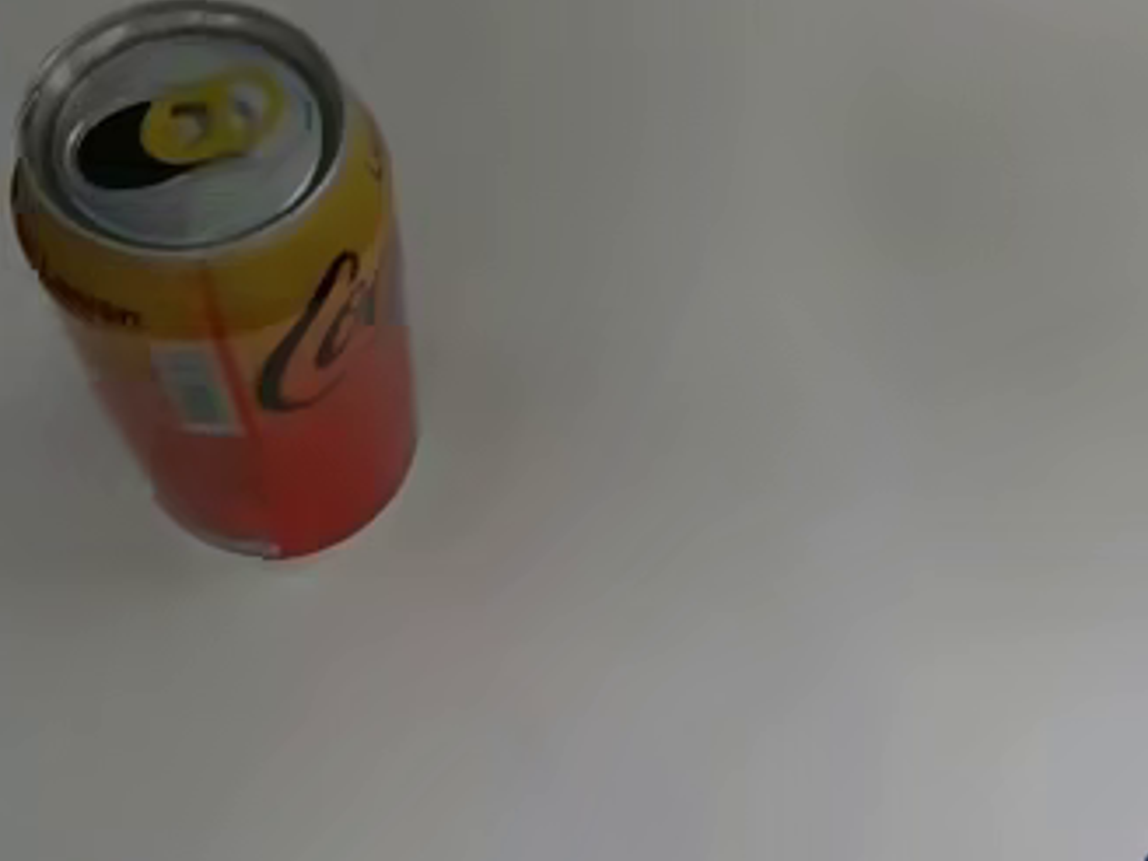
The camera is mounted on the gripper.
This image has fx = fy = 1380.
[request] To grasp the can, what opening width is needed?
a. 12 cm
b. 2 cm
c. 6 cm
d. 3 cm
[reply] c
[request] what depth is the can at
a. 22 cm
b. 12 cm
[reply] a
